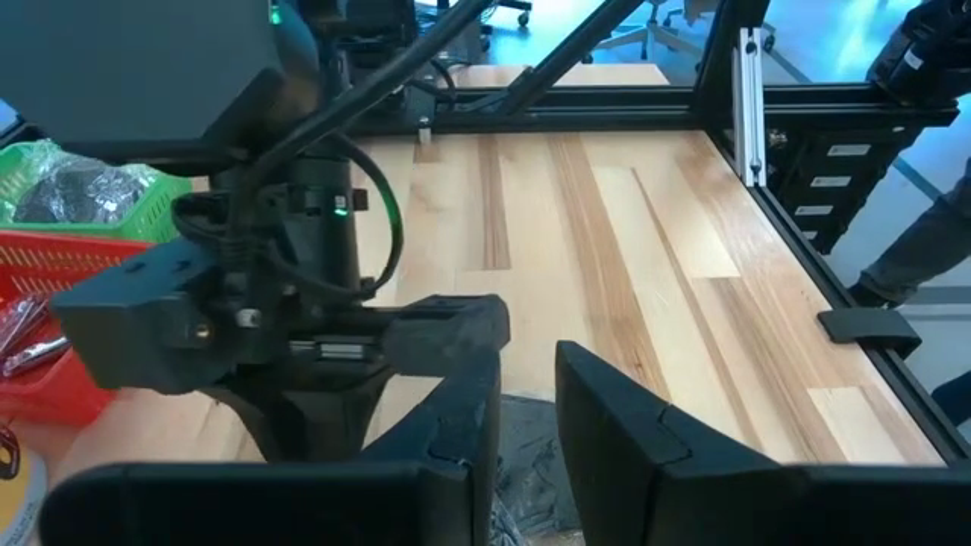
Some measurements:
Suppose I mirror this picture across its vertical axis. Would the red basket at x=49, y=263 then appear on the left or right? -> right
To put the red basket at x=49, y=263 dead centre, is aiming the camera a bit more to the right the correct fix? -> no
